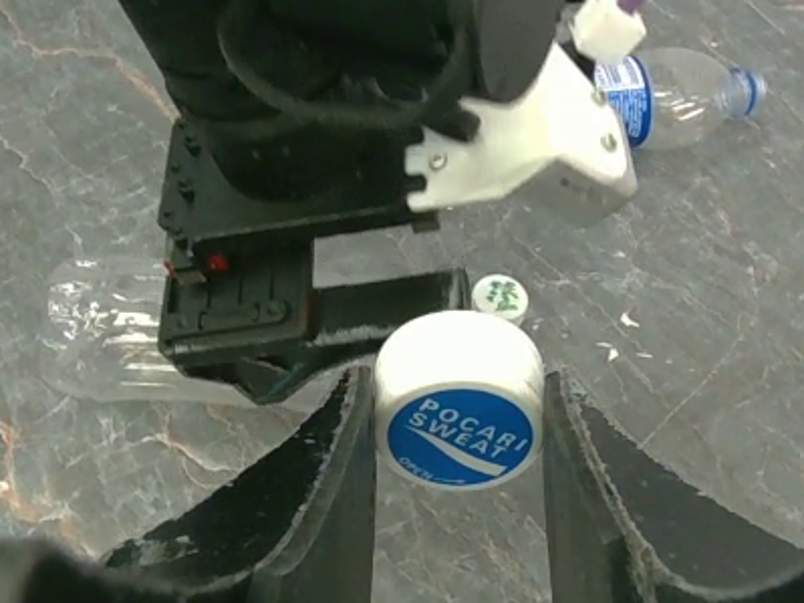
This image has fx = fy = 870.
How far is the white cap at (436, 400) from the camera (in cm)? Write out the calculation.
Physical size ≈ 2.6 cm
Edges: (375, 400), (541, 400)
Size in the image = 541 - 375 = 166 px
Distance from the camera = focal length * physical size / size in the image = 870 * 2.6 / 166 = 13.6 cm
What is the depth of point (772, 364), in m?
0.47
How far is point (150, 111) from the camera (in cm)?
50.4
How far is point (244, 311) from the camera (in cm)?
27.7
